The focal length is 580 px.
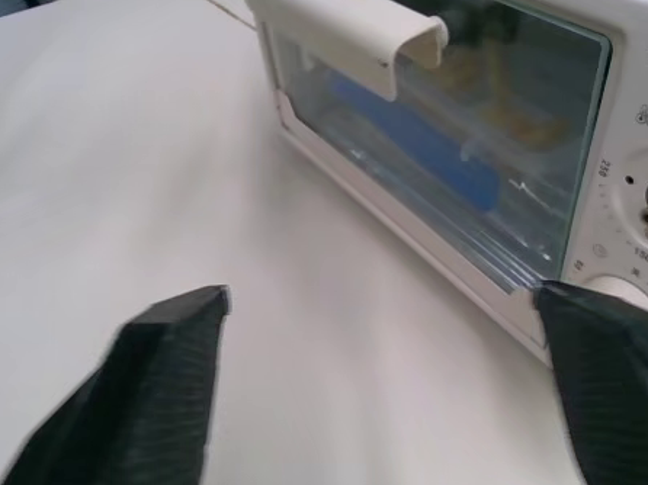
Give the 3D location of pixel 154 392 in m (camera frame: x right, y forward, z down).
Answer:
(-0.020, 0.068, 0.018)

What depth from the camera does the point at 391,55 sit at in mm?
203

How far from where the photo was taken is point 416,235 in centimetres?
32.0

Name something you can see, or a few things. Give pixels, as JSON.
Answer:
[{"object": "food container", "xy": [403, 137]}]

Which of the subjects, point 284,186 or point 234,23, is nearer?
point 284,186

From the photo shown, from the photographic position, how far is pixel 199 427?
0.08m

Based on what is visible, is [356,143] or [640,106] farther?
[356,143]

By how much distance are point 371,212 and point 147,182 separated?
177 millimetres

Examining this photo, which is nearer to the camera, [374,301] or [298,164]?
[374,301]

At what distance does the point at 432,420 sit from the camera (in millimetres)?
269

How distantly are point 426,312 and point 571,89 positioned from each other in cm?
15.5

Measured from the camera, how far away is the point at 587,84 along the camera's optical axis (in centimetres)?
18.5

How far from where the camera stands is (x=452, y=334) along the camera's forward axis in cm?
30.2

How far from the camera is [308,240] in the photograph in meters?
0.37

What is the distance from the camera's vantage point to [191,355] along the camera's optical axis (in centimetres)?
8.2

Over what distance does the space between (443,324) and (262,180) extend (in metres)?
0.18

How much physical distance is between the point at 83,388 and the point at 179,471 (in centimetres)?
1.6

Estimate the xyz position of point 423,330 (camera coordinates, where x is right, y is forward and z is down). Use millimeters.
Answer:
(54, 306, 47)
